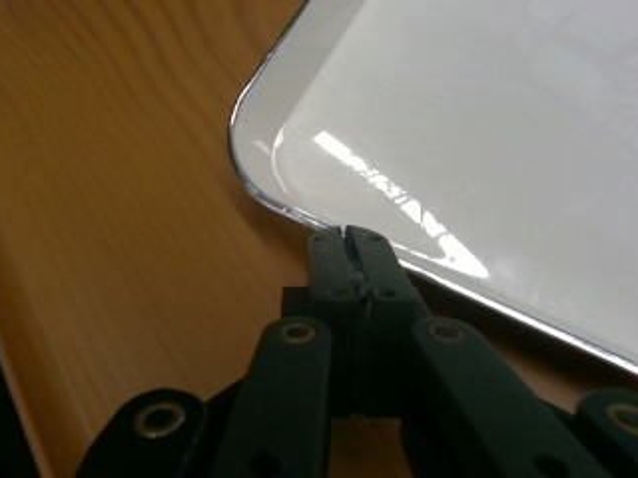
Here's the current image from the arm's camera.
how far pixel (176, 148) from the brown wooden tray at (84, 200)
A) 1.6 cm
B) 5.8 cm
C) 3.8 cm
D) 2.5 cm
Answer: C)
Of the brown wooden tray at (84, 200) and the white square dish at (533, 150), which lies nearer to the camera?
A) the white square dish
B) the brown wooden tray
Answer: A)
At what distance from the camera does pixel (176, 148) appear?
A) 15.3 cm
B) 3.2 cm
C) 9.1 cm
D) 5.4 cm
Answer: A)
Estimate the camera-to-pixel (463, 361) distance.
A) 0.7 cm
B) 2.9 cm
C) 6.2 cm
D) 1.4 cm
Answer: C)
